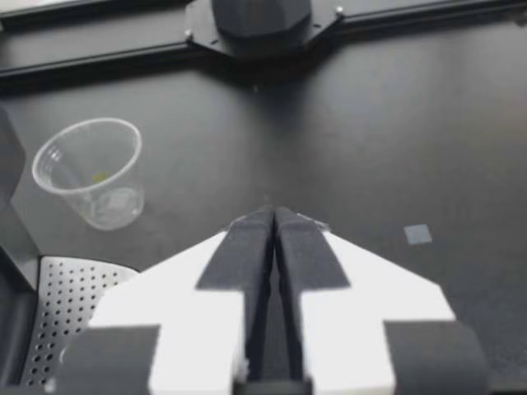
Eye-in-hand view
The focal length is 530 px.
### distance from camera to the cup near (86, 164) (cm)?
About 48.3 centimetres.

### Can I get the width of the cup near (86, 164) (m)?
0.083 metres, roughly.

